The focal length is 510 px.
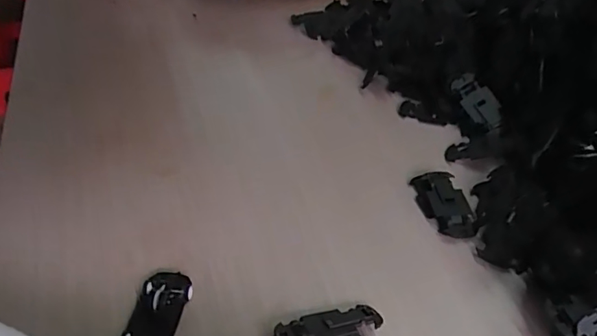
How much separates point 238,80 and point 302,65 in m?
0.11

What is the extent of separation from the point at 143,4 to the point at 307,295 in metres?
0.51

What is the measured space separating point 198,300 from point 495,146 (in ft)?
0.91

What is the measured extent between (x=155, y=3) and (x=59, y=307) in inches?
18.23

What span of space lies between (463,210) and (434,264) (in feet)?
0.18

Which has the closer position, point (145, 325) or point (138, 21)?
point (145, 325)

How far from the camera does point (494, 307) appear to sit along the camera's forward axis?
0.33 m

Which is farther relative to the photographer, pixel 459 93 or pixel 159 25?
pixel 159 25

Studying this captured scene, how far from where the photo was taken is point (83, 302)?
0.33m

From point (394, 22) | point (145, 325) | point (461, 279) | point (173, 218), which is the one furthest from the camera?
point (394, 22)

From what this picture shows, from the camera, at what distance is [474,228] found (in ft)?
1.23

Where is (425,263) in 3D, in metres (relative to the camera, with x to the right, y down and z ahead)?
(0.089, 0.066, 0.356)

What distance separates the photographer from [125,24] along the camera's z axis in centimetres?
73.1

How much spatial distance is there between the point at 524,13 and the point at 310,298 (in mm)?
324

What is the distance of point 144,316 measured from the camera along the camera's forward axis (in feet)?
1.03

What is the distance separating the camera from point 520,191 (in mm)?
375

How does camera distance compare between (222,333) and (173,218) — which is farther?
(173,218)

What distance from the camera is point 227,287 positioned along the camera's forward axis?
0.34 metres

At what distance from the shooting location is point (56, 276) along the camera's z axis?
0.35 m

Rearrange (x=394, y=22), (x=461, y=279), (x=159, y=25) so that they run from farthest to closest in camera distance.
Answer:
(x=159, y=25) → (x=394, y=22) → (x=461, y=279)

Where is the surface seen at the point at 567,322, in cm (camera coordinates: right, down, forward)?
(14.6, 8.4, 27.5)

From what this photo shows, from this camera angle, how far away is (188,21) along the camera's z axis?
0.66m

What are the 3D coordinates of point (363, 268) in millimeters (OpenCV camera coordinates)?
(44, 69, 349)
